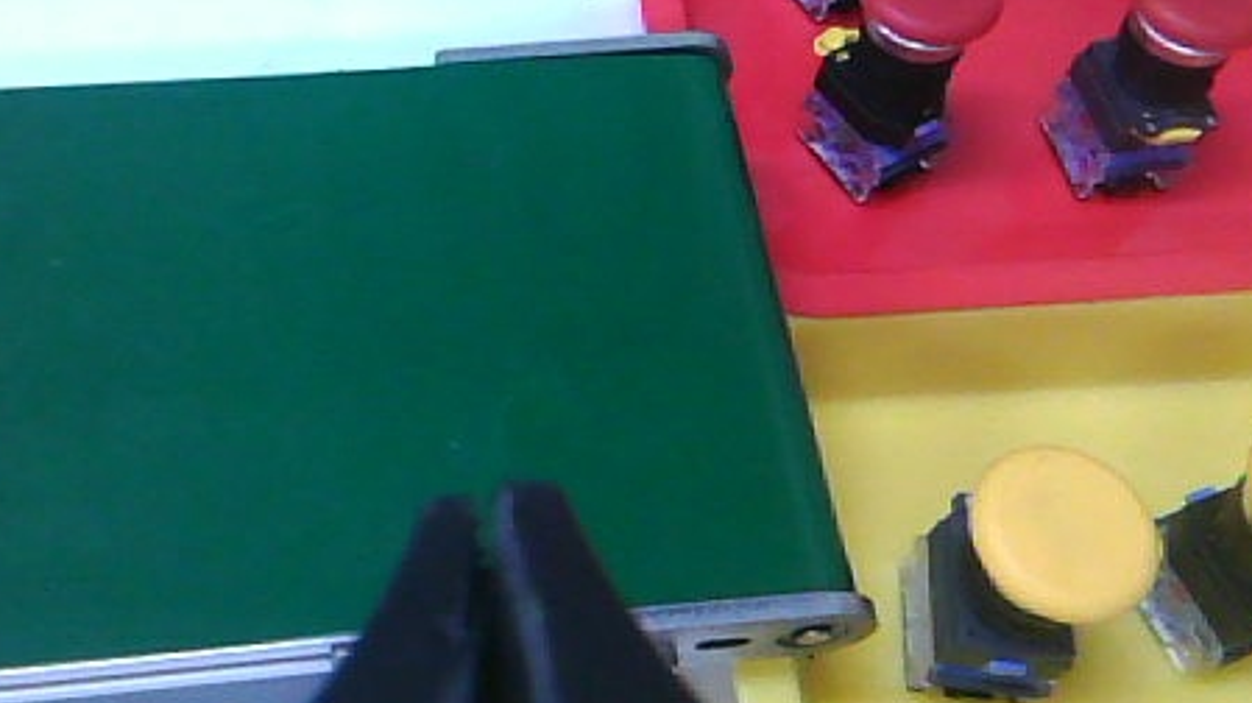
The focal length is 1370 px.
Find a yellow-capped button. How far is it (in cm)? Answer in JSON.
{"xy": [1063, 534], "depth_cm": 28.4}
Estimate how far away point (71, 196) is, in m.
0.334
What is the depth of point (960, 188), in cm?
42.4
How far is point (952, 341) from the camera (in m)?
0.372
